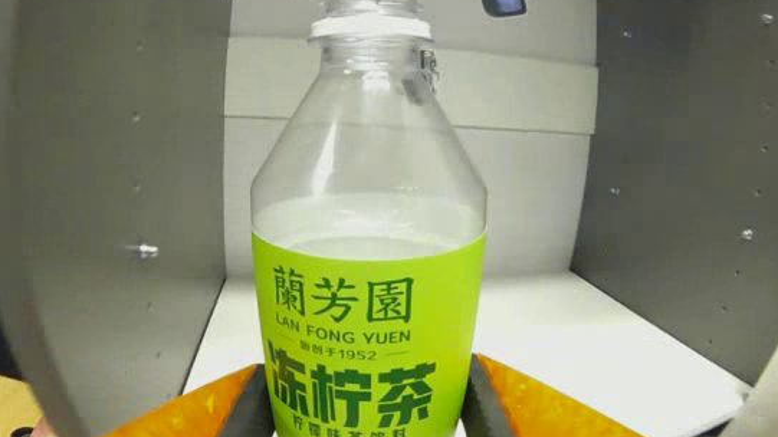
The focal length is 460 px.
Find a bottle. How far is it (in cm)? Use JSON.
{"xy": [370, 197], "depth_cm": 9.8}
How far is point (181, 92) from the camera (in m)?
0.25
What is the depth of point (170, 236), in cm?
23.6
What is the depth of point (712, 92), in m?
0.27
